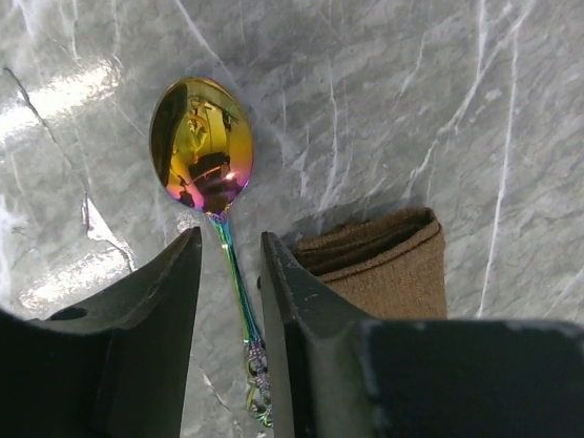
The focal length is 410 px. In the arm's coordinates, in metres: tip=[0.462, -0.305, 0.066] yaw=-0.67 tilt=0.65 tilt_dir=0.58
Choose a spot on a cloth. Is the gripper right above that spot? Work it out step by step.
Cloth: at (384, 262)
Spot straight below the gripper: (219, 215)
Error right in the image ~ 0.073 m
Error up in the image ~ -0.025 m
Image right, in the arm's axes = (cos(yaw), sin(yaw)) = (cos(-0.67), sin(-0.67)) = (0.784, -0.621)
Image up, in the arm's axes = (-sin(yaw), cos(yaw)) = (0.621, 0.784)
Move = error right * image right + error up * image up = 0.073 * (0.784, -0.621) + (-0.025) * (0.621, 0.784) = (0.042, -0.065) m
New position = tip + move = (0.462, -0.305) + (0.042, -0.065) = (0.504, -0.370) m
Length of the move = sqrt(0.042**2 + (-0.065)**2) = 0.077 m
Lined up (within 0.02 m)? 0.077 >= 0.02, so no
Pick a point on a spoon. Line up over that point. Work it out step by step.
Spoon: at (200, 132)
Spot straight below the gripper: (219, 215)
Error right in the image ~ -0.008 m
Error up in the image ~ 0.036 m
Image right, in the arm's axes = (cos(yaw), sin(yaw)) = (cos(-0.67), sin(-0.67)) = (0.784, -0.621)
Image up, in the arm's axes = (-sin(yaw), cos(yaw)) = (0.621, 0.784)
Move = error right * image right + error up * image up = -0.008 * (0.784, -0.621) + 0.036 * (0.621, 0.784) = (0.016, 0.033) m
New position = tip + move = (0.462, -0.305) + (0.016, 0.033) = (0.478, -0.272) m
Length of the move = sqrt(0.016**2 + 0.033**2) = 0.037 m
Lined up to begin with (within 0.02 m)? 0.037 >= 0.02, so no
